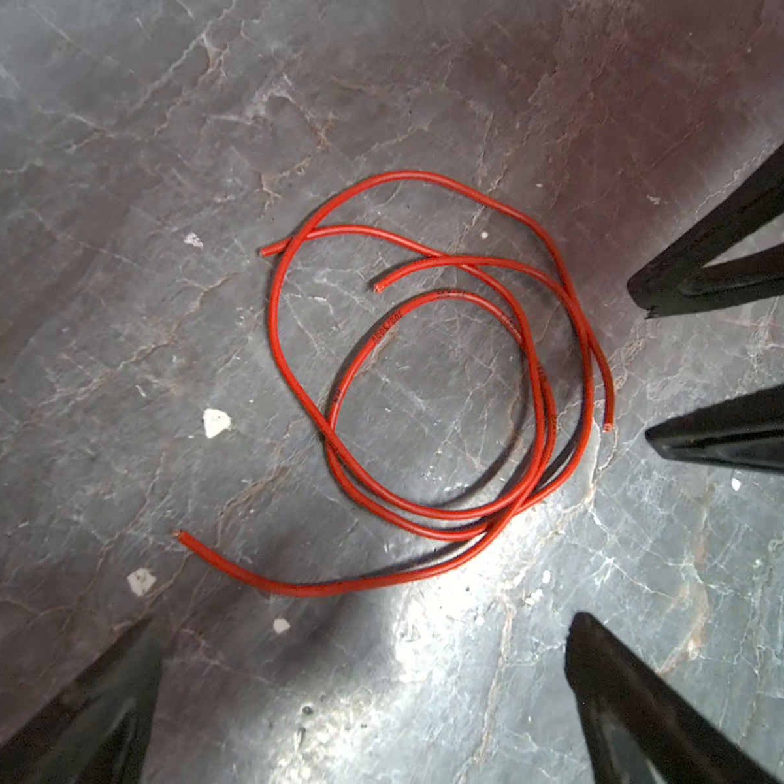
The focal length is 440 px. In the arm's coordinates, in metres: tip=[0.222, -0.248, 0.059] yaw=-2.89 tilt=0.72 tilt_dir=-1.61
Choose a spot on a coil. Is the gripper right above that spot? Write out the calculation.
Coil: at (546, 420)
Going straight down, the gripper lands at: (328, 591)
Error right in the image ≈ 0.085 m
Error up in the image ≈ 0.054 m
Image right, in the arm's axes = (cos(yaw), sin(yaw)) = (cos(-2.89), sin(-2.89)) = (-0.969, -0.249)
Image up, in the arm's axes = (-sin(yaw), cos(yaw)) = (0.249, -0.969)
Move = error right × image right + error up × image up = 0.085 × (-0.969, -0.249) + 0.054 × (0.249, -0.969) = (-0.069, -0.073) m
New position = tip + move = (0.222, -0.248) + (-0.069, -0.073) = (0.153, -0.321) m
Distance to move = √((-0.069)² + (-0.073)²) = 0.100 m
Lined up (within 0.02 m)? 0.100 ≥ 0.02, so no
